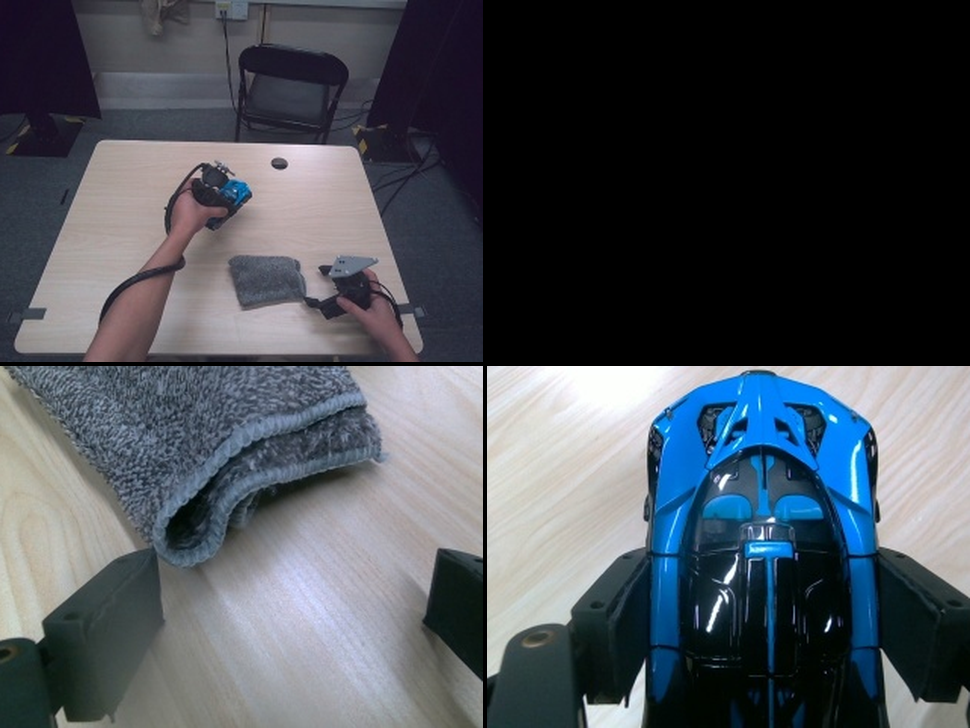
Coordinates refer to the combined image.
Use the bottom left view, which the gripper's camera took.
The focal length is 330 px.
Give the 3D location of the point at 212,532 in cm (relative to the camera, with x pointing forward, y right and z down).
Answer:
(10.2, -0.9, -0.4)

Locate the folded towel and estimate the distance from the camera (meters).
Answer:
[247, 433], 0.088 meters

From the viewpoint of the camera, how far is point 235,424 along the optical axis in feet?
0.290

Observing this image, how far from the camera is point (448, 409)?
14.0 cm

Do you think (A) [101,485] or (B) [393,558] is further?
(A) [101,485]

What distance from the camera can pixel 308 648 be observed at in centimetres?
9.8

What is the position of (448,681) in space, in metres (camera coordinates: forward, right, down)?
(0.089, 0.059, 0.038)

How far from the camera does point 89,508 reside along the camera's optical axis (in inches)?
5.00

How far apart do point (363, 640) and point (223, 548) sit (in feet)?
0.178

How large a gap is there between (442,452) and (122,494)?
0.407 ft

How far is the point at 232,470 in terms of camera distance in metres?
0.093

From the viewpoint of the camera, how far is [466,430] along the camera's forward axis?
13.4 centimetres

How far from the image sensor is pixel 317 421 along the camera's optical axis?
0.334 ft

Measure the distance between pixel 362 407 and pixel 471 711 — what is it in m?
0.098

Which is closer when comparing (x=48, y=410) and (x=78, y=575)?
(x=78, y=575)

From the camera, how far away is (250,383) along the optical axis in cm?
9.1

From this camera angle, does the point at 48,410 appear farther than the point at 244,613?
Yes

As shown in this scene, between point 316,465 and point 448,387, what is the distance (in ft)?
0.317
